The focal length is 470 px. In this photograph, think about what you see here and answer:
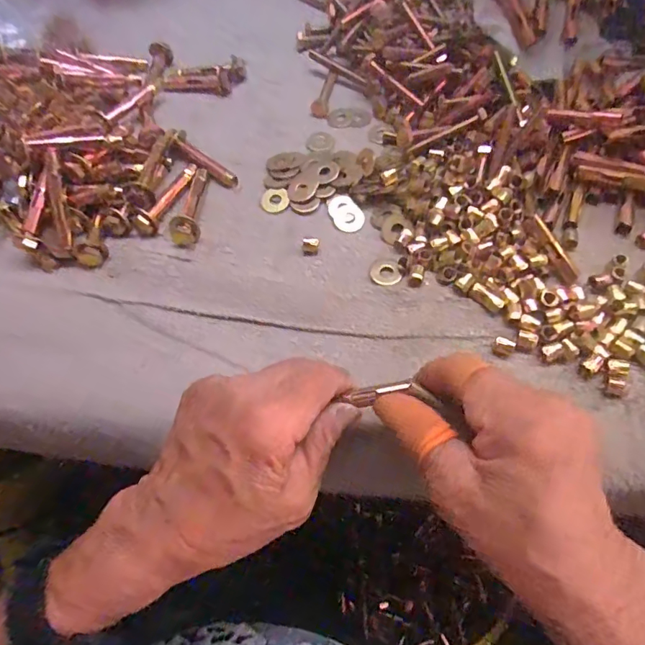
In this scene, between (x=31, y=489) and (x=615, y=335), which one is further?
(x=31, y=489)

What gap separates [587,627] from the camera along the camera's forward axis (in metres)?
0.172

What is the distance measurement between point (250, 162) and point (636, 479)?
32.0cm

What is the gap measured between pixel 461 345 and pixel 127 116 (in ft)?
0.993

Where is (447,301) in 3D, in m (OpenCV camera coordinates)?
(0.076, -0.012, 0.283)

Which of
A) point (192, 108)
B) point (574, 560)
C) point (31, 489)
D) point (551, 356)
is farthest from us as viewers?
point (31, 489)

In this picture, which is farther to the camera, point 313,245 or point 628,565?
point 313,245

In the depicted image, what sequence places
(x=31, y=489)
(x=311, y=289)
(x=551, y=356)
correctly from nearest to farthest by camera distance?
(x=551, y=356) < (x=311, y=289) < (x=31, y=489)

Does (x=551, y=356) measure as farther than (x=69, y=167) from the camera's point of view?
No

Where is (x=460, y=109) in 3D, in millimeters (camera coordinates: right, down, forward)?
(101, -157, 342)

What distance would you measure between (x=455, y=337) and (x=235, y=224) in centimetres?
16.8

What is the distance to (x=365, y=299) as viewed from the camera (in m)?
0.290

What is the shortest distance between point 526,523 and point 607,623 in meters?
0.043

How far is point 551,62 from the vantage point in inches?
13.86

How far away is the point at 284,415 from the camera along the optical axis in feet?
0.643

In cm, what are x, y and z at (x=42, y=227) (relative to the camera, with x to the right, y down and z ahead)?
(-18.2, -6.2, 30.3)

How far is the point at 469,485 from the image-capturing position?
0.189 m

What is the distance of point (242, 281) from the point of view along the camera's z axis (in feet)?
0.979

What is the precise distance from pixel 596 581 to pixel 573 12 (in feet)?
1.288

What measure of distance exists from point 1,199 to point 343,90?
0.885ft

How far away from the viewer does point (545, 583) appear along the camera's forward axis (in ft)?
0.579

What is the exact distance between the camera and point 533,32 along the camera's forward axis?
14.24 inches

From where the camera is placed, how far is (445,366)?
21.3cm
